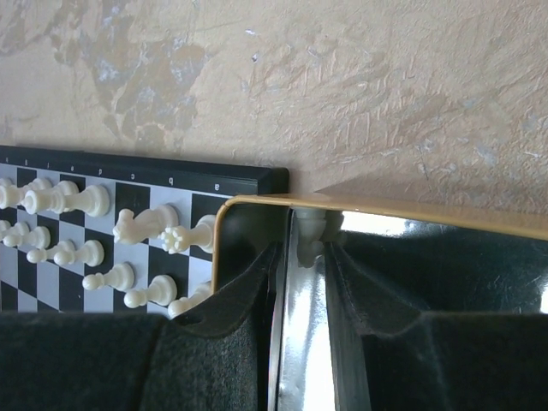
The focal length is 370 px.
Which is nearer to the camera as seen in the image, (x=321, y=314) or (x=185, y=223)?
(x=321, y=314)

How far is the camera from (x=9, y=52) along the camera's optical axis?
33.0 centimetres

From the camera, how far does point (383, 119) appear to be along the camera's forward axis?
14.5 centimetres

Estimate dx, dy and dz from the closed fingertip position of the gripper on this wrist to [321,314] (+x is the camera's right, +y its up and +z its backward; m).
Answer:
(0.008, -0.027, -0.002)

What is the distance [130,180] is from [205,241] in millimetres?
73

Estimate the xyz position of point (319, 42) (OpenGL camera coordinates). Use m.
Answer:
(0.020, 0.070, -0.160)

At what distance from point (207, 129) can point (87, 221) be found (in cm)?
10.2

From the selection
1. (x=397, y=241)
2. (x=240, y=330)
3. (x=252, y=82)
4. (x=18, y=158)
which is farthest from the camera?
(x=18, y=158)

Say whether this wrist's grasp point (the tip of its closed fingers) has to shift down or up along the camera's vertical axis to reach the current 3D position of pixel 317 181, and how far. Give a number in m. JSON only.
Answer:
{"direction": "up", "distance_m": 0.028}

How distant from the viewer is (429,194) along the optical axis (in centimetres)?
13.6

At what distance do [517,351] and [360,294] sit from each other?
0.060 meters

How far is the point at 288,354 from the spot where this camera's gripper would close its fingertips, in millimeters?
49

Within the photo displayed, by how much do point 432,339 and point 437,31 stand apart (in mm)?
133

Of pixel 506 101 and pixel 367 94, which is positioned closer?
pixel 506 101

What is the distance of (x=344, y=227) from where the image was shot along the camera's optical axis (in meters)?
0.142

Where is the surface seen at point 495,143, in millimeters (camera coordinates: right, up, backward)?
(76, 22, -122)

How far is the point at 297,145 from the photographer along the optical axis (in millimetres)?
169

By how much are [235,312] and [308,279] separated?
0.076m

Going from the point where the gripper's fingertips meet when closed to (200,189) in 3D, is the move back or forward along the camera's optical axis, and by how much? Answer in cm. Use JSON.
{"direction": "forward", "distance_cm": 3.3}

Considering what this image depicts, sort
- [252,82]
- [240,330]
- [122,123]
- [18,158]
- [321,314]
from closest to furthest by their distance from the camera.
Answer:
[240,330], [321,314], [252,82], [122,123], [18,158]

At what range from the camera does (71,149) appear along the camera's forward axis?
0.921 feet

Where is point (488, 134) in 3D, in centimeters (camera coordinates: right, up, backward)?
(7.5, 2.5, -12.3)

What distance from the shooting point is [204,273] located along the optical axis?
0.184m

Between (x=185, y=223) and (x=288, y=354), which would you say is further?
(x=185, y=223)

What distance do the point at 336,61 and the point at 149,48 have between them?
12.6 cm

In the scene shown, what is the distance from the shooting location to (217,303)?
0.284 ft

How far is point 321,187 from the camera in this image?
0.532 feet
